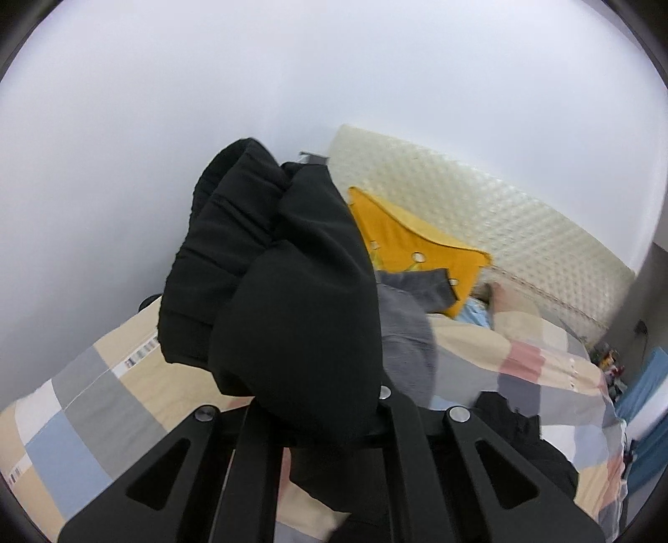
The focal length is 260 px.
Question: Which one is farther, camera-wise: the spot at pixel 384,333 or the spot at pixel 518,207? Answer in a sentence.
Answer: Looking at the spot at pixel 384,333 and the spot at pixel 518,207, the one further back is the spot at pixel 518,207.

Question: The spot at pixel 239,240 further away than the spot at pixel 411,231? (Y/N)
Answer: N.

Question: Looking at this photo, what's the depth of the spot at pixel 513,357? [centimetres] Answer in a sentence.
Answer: The distance between the camera and the spot at pixel 513,357 comes out to 62.0 cm.

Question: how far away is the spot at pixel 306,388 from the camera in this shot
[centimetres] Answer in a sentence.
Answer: Measured from the camera, the spot at pixel 306,388 is 6.8 cm away.

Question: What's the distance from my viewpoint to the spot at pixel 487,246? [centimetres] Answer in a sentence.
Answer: The spot at pixel 487,246 is at a depth of 94.7 cm.

